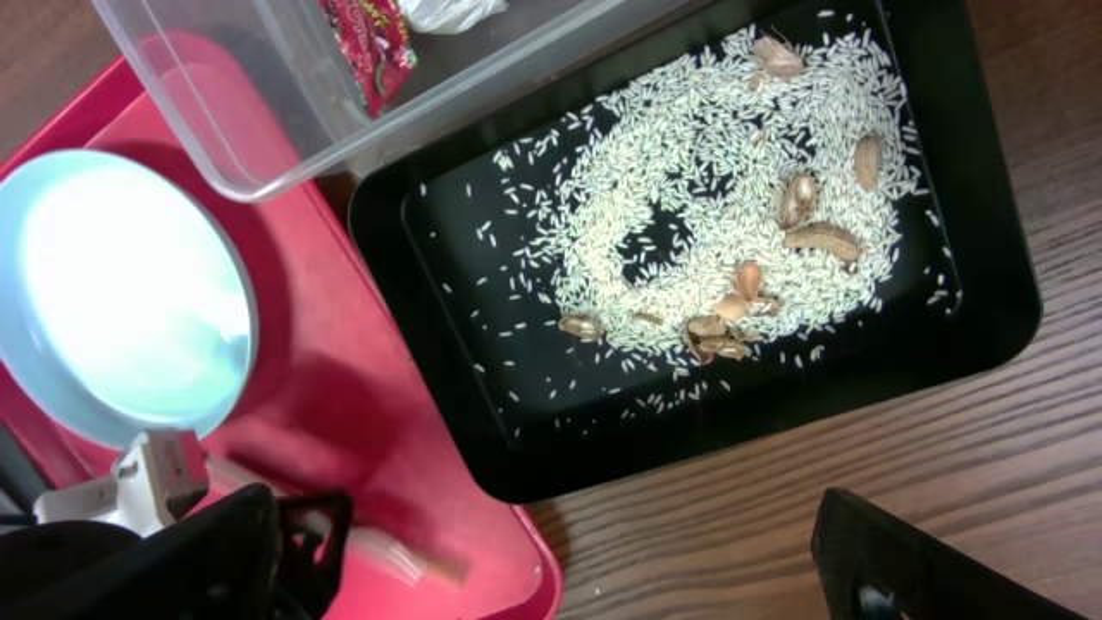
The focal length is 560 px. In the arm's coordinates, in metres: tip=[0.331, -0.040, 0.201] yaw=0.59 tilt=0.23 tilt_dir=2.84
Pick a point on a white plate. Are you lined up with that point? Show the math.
White plate: at (128, 300)
Spot straight below the gripper: (604, 278)
Gap right in the picture: about -0.297 m
Gap up in the picture: about -0.025 m
Picture right, in the arm's axes = (cos(yaw), sin(yaw)) = (cos(0.59), sin(0.59)) = (0.831, 0.556)
Picture up, in the arm's axes = (-sin(yaw), cos(yaw)) = (-0.556, 0.831)
Move = gap right * picture right + gap up * picture up = -0.297 * (0.831, 0.556) + (-0.025) * (-0.556, 0.831) = (-0.233, -0.186) m
New position = tip + move = (0.331, -0.040) + (-0.233, -0.186) = (0.098, -0.226) m
Distance to move = sqrt((-0.233)^2 + (-0.186)^2) = 0.298 m
Lined up (within 0.02 m)? 0.298 >= 0.02, so no
